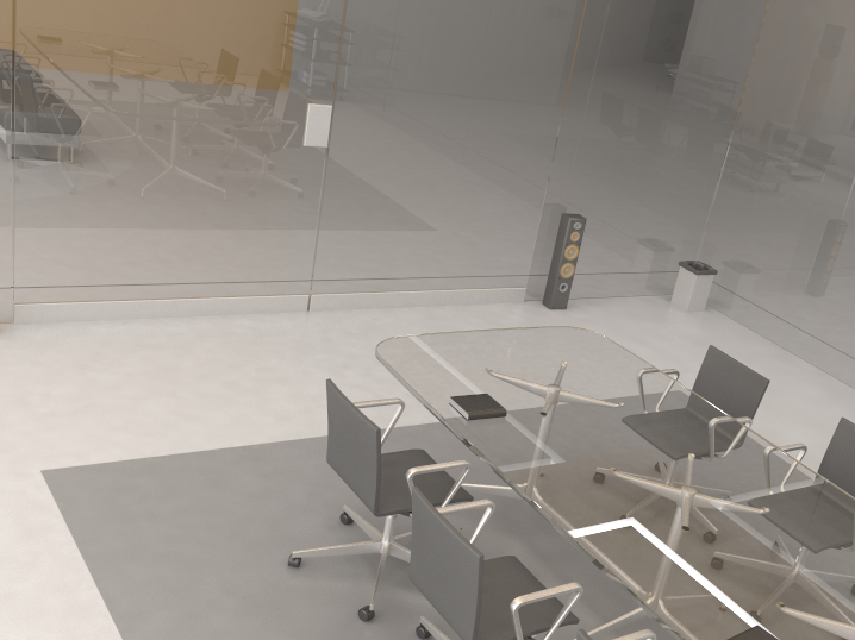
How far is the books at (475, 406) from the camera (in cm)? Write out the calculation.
Endpoints: (450, 398), (507, 412)
Physical size ≈ 23.6 cm
Size in pixels = √((507 − 450)² + (412 − 398)²) = 59 px
Focal length ≈ 1060 px
Depth = focal length × physical size / size in pixels = 1060 × 23.6 / 59 = 424.0 cm
